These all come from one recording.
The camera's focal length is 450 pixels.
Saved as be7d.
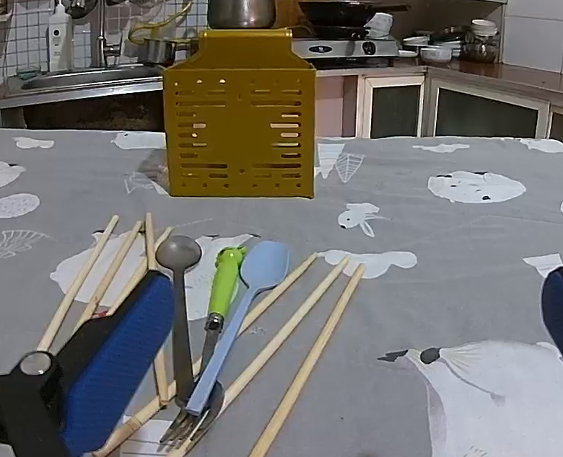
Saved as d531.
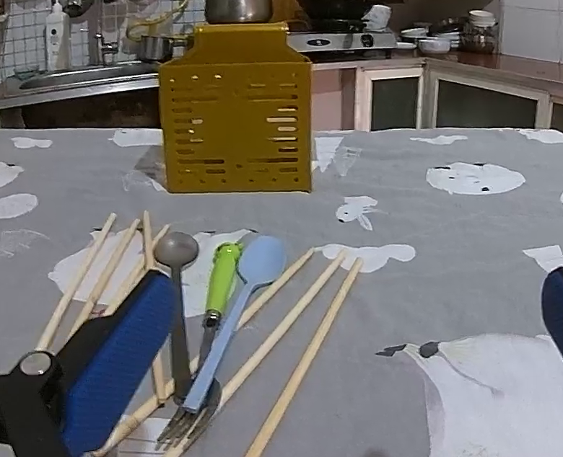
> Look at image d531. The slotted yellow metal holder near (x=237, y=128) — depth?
Estimated at 433 mm.
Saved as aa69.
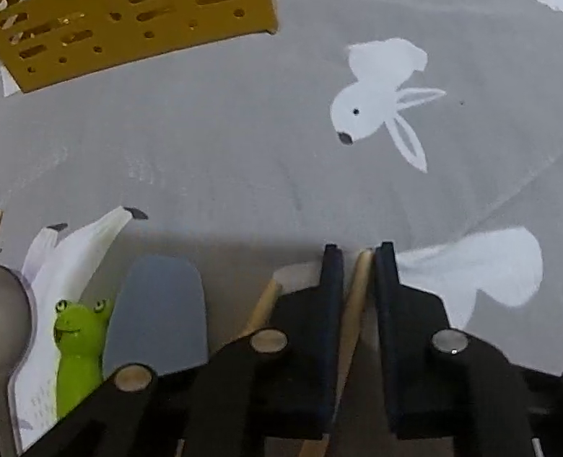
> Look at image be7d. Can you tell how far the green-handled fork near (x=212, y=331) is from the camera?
I'd say 268 mm.
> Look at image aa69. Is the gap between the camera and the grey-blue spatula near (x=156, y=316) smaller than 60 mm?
no
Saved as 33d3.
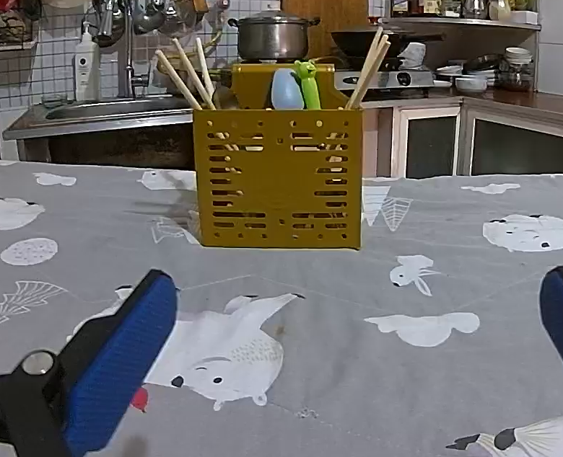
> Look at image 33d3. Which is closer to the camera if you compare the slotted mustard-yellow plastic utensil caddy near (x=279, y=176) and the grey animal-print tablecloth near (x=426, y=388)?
The grey animal-print tablecloth.
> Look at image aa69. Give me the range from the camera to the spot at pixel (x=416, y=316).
91 mm, roughly.
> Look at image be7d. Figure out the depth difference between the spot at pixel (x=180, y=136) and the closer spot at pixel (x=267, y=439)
Something like 241 mm.
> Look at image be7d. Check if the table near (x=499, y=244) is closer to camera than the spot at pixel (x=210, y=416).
no
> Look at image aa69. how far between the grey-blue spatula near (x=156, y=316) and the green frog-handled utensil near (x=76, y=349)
The distance is about 29 mm.
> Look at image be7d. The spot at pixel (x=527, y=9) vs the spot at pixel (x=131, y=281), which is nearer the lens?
The spot at pixel (x=131, y=281) is nearer.
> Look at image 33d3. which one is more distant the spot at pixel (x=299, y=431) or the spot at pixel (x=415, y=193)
I think the spot at pixel (x=415, y=193).
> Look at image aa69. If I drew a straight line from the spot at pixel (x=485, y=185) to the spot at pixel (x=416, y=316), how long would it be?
Just about 64 mm.
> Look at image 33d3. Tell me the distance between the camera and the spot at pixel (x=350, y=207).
407 mm, roughly.
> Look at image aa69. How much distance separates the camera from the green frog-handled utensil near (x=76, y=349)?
Estimated at 124 mm.
